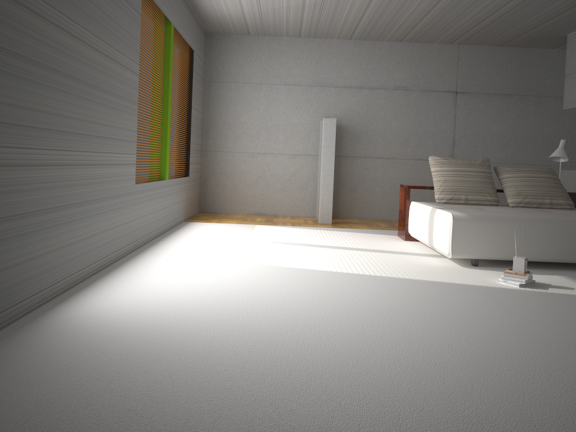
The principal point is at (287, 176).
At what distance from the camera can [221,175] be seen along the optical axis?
8.77m

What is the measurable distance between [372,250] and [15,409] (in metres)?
4.26

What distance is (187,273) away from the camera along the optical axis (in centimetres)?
408

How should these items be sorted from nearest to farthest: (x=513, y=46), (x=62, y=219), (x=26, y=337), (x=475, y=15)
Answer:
(x=26, y=337)
(x=62, y=219)
(x=475, y=15)
(x=513, y=46)

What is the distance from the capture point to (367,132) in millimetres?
8769

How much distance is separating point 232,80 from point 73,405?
732cm

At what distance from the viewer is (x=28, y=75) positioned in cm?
279

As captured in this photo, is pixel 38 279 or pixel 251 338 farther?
pixel 38 279

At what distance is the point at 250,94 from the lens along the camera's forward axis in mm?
8732

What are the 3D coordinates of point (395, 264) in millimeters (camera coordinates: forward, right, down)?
(4830, 1046, 859)

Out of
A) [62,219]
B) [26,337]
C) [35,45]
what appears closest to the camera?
[26,337]

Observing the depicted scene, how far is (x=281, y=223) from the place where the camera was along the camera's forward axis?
25.2 feet

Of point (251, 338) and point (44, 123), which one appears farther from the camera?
point (44, 123)

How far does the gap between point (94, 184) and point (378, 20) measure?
5.24 m

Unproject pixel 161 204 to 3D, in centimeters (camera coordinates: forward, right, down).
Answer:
(597, -152, 34)

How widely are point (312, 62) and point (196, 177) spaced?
112 inches

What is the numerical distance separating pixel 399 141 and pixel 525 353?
6.41 meters

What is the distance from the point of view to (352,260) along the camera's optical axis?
4935 mm

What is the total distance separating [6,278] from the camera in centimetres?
265

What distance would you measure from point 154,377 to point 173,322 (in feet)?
2.38

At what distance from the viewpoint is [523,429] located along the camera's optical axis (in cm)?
183

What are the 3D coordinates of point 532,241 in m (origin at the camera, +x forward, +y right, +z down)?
(4.82, 2.37, 0.63)

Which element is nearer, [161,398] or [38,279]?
[161,398]
